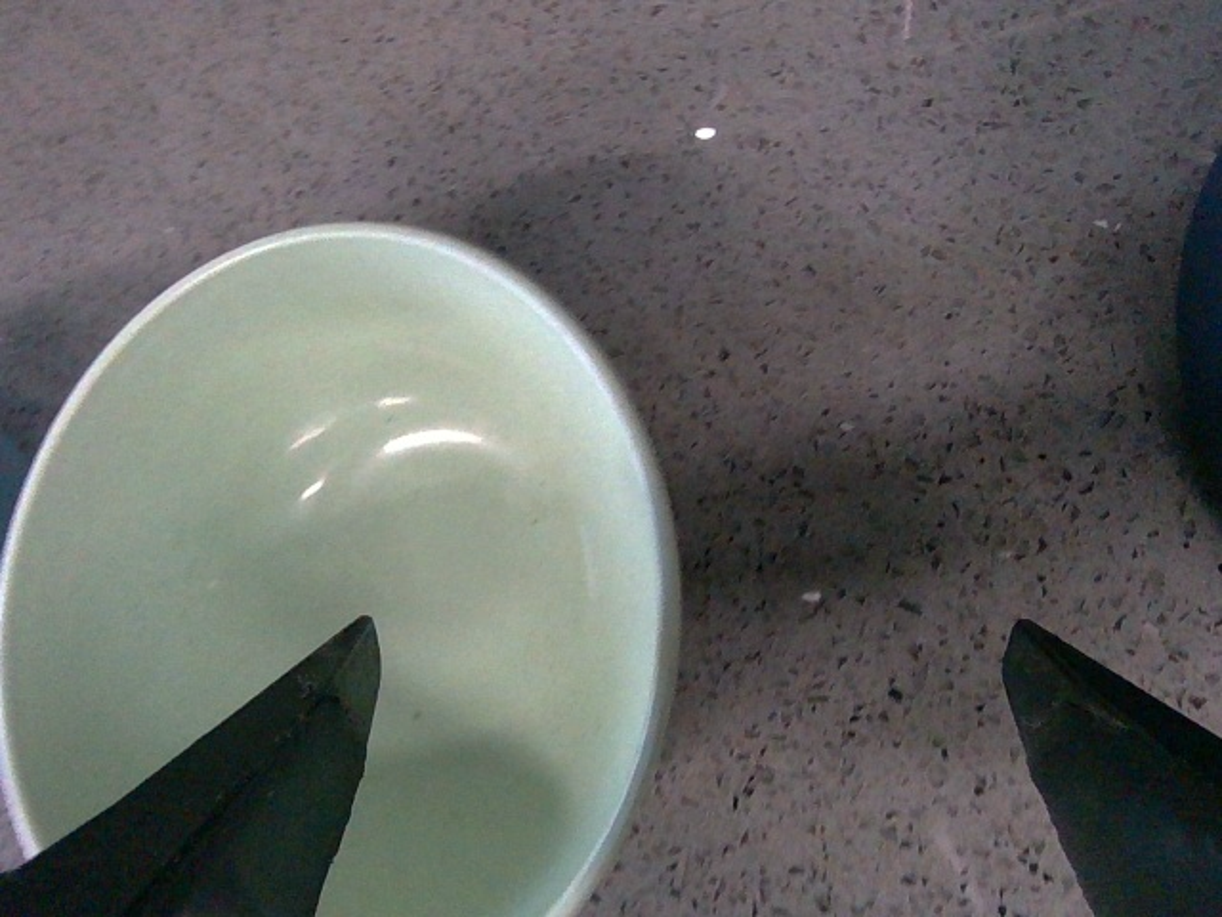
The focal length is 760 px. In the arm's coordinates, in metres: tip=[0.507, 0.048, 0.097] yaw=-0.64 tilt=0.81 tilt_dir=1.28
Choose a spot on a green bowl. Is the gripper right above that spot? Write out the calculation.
Green bowl: pixel (354, 421)
Going straight down, the gripper lands at: (674, 638)
Gap right in the image ≈ -0.083 m
Gap up in the image ≈ 0.046 m
Image right, in the arm's axes = (cos(yaw), sin(yaw)) = (cos(-0.64), sin(-0.64)) = (0.802, -0.597)
Image up, in the arm's axes = (-sin(yaw), cos(yaw)) = (0.597, 0.802)
Move = gap right * image right + gap up * image up = -0.083 * (0.802, -0.597) + 0.046 * (0.597, 0.802) = (-0.039, 0.086) m
Target = tip + move = (0.507, 0.048) + (-0.039, 0.086) = (0.468, 0.134) m
Length of the move = sqrt((-0.039)^2 + 0.086^2) = 0.094 m
Lined up (within 0.02 m)? 0.094 >= 0.02, so no
